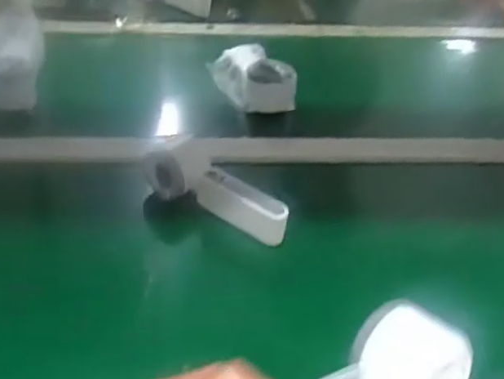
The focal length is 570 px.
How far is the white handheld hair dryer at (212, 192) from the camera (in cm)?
58.1
